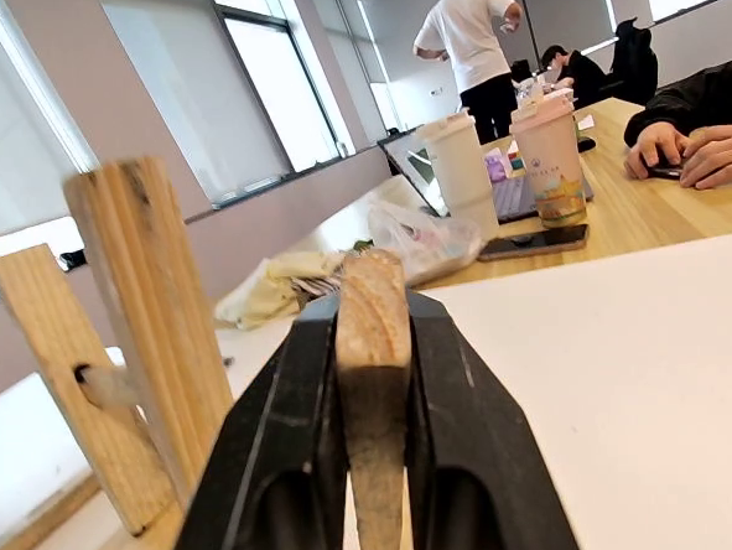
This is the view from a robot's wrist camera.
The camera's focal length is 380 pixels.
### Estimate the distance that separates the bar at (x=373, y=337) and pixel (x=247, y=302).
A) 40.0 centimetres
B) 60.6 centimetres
B

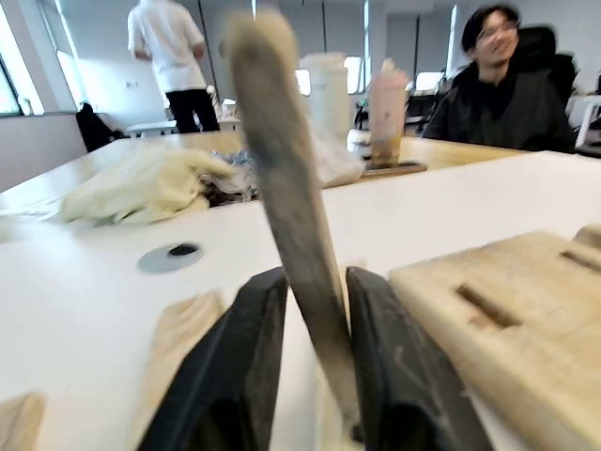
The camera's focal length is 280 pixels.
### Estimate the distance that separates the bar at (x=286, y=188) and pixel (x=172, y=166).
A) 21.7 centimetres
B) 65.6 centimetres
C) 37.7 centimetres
C

